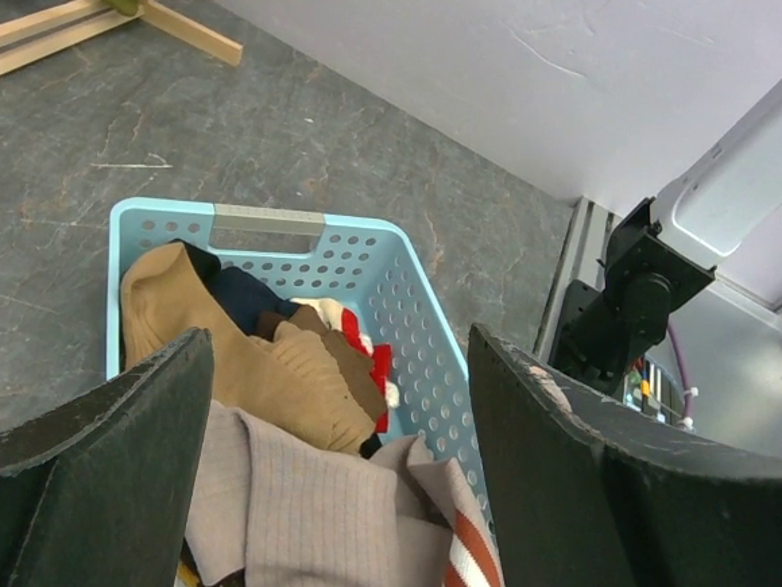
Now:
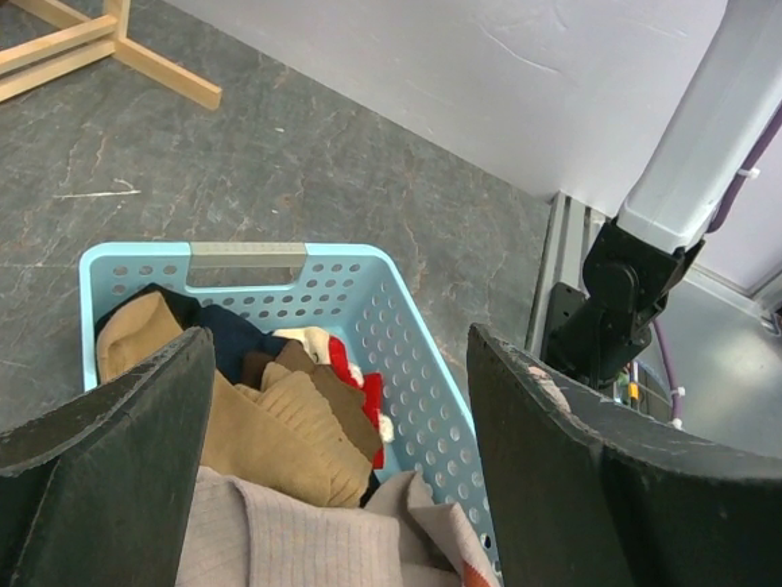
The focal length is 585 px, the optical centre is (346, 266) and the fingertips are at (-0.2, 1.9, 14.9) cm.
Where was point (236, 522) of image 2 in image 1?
[239, 453]
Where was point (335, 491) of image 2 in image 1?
[336, 436]
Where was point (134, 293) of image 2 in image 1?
[159, 245]
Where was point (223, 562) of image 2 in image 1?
[225, 490]
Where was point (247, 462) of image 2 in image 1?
[254, 400]
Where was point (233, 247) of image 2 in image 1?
[255, 211]
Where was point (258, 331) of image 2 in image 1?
[274, 295]
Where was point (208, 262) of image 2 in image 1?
[230, 223]
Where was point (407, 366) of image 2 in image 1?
[416, 336]
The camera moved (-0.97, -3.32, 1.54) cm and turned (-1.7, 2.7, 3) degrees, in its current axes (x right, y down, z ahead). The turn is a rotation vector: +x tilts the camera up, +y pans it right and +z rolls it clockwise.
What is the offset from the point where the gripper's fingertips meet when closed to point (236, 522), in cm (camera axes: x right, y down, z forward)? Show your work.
Same point in image 1: (239, 453)
Lens distortion: small
Corrected for the turn = (239, 453) rotated by (1.7, -2.7, -3) degrees = (221, 442)
Parallax in y = 442 − 522 = -80 px
Pixels from centre = 442 − 266 = 176 px
Depth = (focal length × move down − pixels from centre × move ahead) / parallax = (585 × (-3.32) − 176 × 1.54) / (-80) = (-1942.2 − 271.04) / (-80) = -2213.24 / (-80) = 27.7 cm
Right of the camera = (x − centre x) × depth / focal length = (236 − 346) × 27.7 / 585 = -5.2 cm
Down from the camera = (y − centre y) × depth / focal length = (522 − 266) × 27.7 / 585 = 12.1 cm
Offset = (right, down, depth) − fingertips = (-5.2, 12.1, 27.7) − (-0.2, 1.9, 14.9) = (-5.0, 10.2, 12.8) cm
Would the fingertips close on that exact spot? no
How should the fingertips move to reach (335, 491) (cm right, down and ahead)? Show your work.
Same point in image 1: (336, 436)
Lens distortion: small
Corrected for the turn = (336, 436) rotated by (1.7, -2.7, -3) degrees = (317, 419)
Parallax in y = 419 − 491 = -72 px
Pixels from centre = 419 − 266 = 153 px
Depth = (focal length × move down − pixels from centre × move ahead) / parallax = (585 × (-3.32) − 153 × 1.54) / (-72) = (-1942.2 − 235.62) / (-72) = -2177.82 / (-72) = 30.2 cm
Right of the camera = (x − centre x) × depth / focal length = (335 − 346) × 30.2 / 585 = -0.6 cm
Down from the camera = (y − centre y) × depth / focal length = (491 − 266) × 30.2 / 585 = 11.6 cm
Offset = (right, down, depth) − fingertips = (-0.6, 11.6, 30.2) − (-0.2, 1.9, 14.9) = (-0.4, 9.7, 15.3) cm
Would the fingertips close on that exact spot? no
